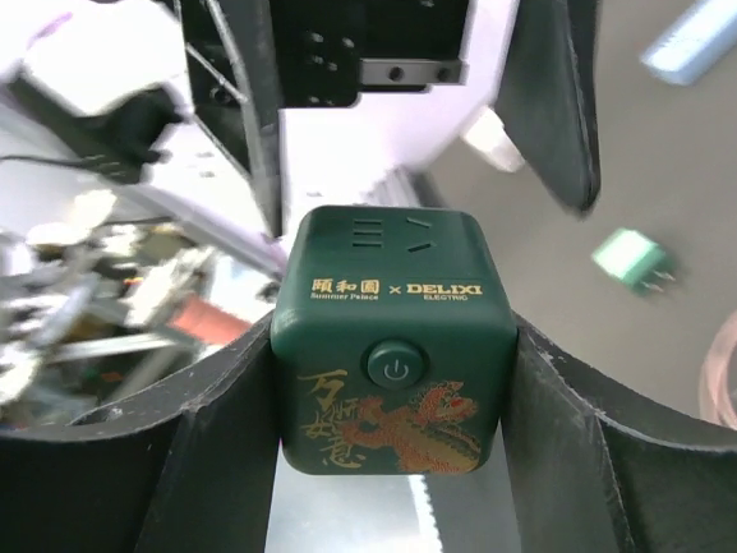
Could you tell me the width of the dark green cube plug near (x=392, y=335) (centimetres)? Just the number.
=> 5.4
